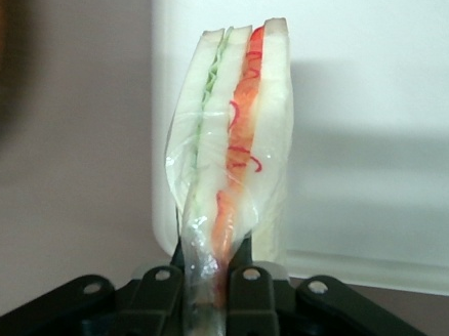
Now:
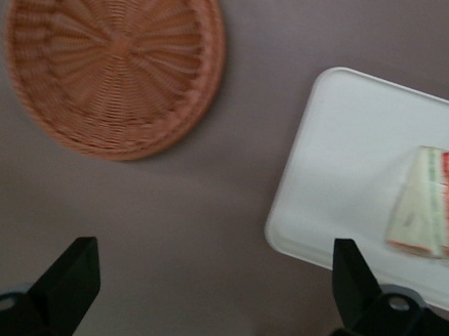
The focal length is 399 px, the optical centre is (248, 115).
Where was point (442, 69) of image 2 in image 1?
out of view
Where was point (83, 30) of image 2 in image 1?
out of view
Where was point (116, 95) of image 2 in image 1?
out of view
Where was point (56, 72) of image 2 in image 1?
out of view
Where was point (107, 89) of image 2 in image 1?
out of view
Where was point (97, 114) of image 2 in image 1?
out of view
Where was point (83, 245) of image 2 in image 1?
on the gripper
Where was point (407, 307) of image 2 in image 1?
on the gripper
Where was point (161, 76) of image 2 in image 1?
out of view
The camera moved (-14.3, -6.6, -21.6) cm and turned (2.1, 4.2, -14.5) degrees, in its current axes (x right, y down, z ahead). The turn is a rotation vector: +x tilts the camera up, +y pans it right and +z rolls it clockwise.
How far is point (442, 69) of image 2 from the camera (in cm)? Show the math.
Same point in image 1: out of view, so can't triangulate
Depth ≈ 51.0 cm
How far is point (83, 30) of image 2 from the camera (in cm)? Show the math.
Same point in image 1: out of view, so can't triangulate
Depth ≈ 54.4 cm
